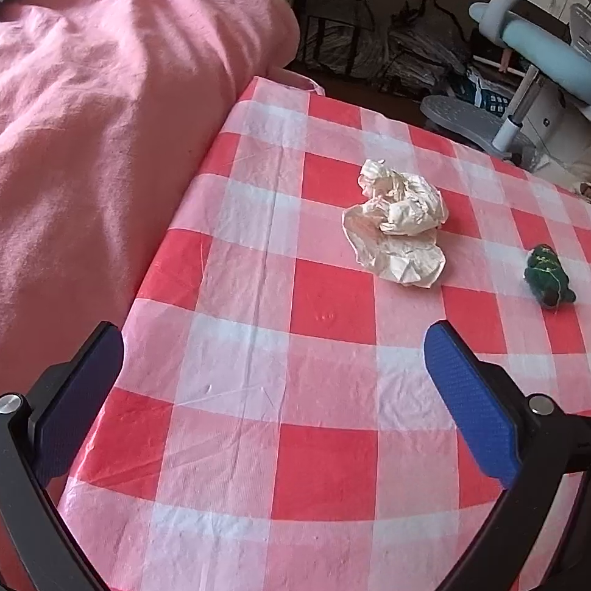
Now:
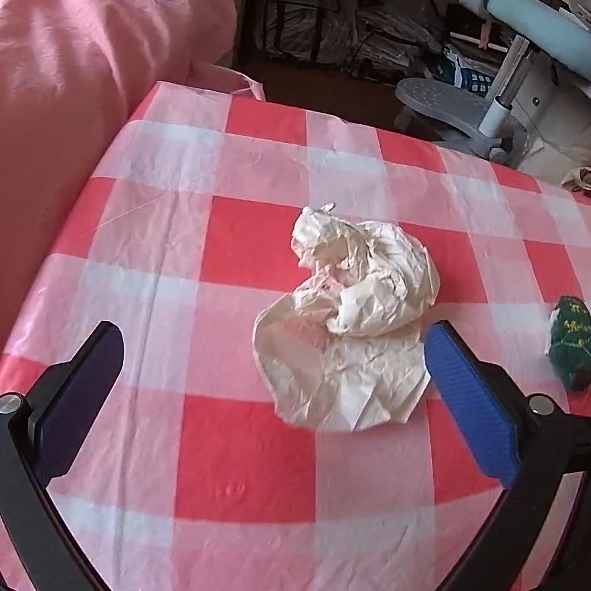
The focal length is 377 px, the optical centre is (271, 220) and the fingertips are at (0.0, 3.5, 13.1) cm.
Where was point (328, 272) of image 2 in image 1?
[381, 197]
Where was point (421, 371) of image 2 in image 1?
[437, 263]
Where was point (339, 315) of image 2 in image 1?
[388, 218]
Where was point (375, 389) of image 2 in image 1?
[410, 262]
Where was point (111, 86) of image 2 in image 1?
[224, 75]
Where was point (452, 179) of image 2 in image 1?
[460, 162]
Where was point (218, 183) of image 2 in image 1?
[307, 145]
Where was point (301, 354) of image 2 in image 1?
[367, 239]
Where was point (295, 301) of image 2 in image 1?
[363, 208]
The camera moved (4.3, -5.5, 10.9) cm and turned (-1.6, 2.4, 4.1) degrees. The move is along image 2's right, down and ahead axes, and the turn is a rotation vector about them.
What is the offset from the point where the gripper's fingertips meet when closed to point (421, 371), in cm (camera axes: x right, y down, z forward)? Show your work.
Match in image 1: (437, 263)
Lens distortion: too large to triangulate
Depth ≈ 15.5 cm
Right of the camera ≈ 7.0 cm
Down from the camera ≈ 7.0 cm
Offset = (right, down, depth) − fingertips = (7.0, 7.0, 15.5) − (0.0, 3.5, 13.1) = (7.0, 3.5, 2.4) cm
Between the fingers? no
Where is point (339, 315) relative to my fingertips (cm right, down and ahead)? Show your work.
Match in image 1: (388, 218)
Lens distortion: small
Without the rotation = (388, 218) rotated by (1.6, -2.4, -4.1) degrees = (370, 200)
Shift in y = 200 − 315 = -115 px
Pixels from centre = 200 − 220 = -20 px
Depth = (focal length × move down − pixels from centre × move ahead) / shift = (377 × (-5.5) − (-20) × 10.9) / (-115) = (-2073.5 − (-218)) / (-115) = -1855.5 / (-115) = 16.1 cm
Right of the camera ≈ 3.0 cm
Down from the camera ≈ 4.2 cm
Offset = (right, down, depth) − fingertips = (3.0, 4.2, 16.1) − (0.0, 3.5, 13.1) = (3.0, 0.7, 3.0) cm
Between the fingers? no
